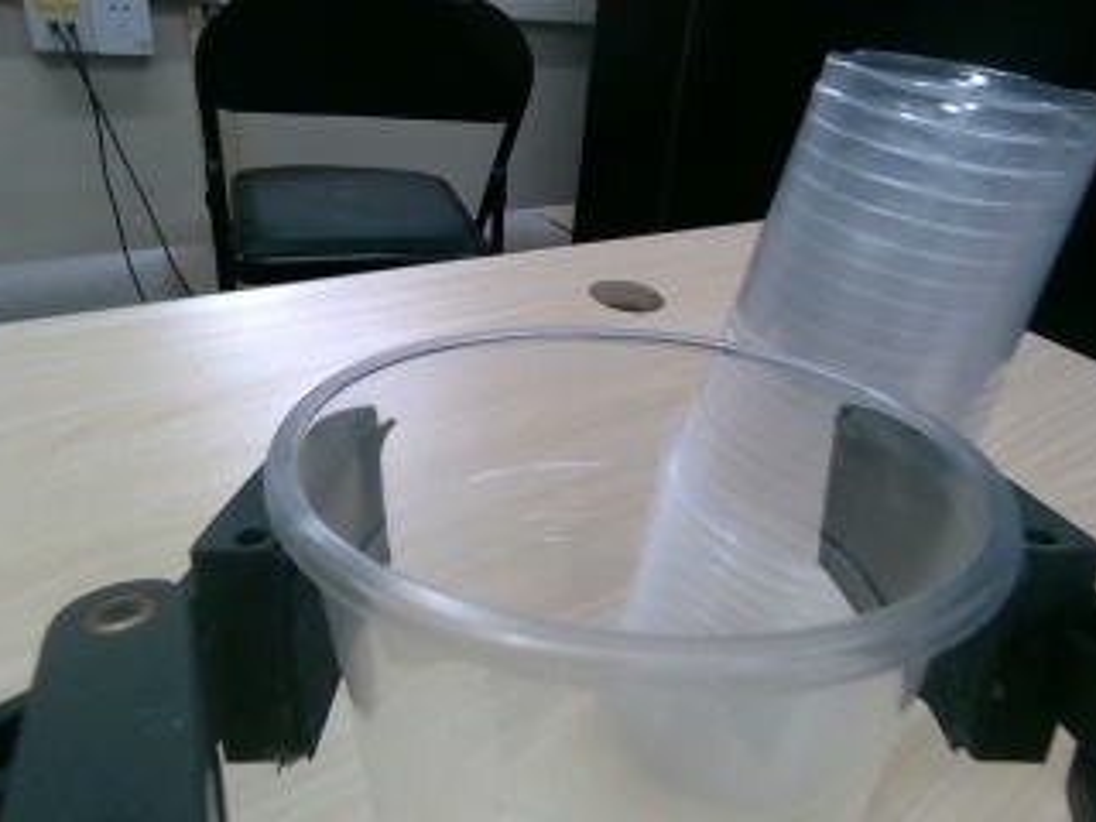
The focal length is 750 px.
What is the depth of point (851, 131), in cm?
13.0
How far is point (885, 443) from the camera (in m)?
0.099
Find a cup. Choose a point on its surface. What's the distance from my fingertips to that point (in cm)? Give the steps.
Where the fingertips would meet: pixel (594, 460), depth: about 11.4 cm
Cup: pixel (628, 652), depth: about 5.7 cm
Ahead = object depth - fingertip depth = 5.7 - 11.4 = -5.7 cm
Right of the fingertips: about -0.2 cm
Down from the fingertips: about 1.1 cm
Total distance = sqrt(ahead^2 + right^2 + down^2) = sqrt((-5.7)^2 + (-0.2)^2 + 1.1^2) = 5.8 cm
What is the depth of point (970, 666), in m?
0.077
